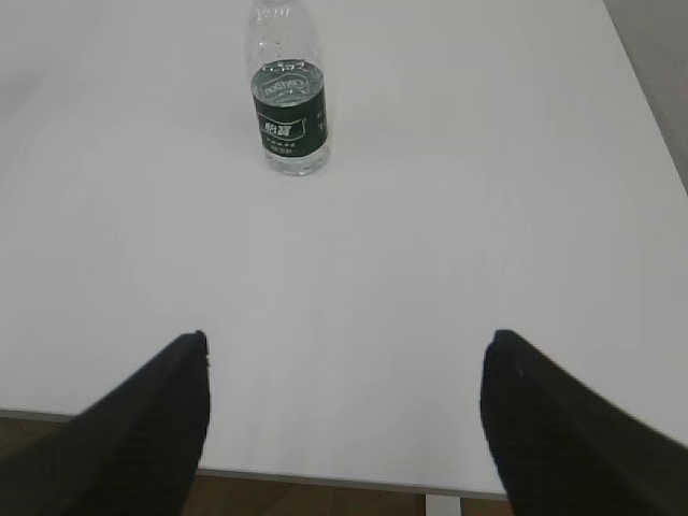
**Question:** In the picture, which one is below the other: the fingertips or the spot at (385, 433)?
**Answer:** In the picture, the spot at (385, 433) is below the fingertips.

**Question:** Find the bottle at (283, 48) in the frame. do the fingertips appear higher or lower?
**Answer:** The fingertips are lower in the frame.

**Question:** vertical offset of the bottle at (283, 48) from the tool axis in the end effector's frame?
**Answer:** It's 4.0 cm up in the gripper's frame.

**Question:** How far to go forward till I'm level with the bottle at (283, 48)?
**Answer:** I'd say 30.8 cm.

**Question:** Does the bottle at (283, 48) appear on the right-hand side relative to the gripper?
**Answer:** no

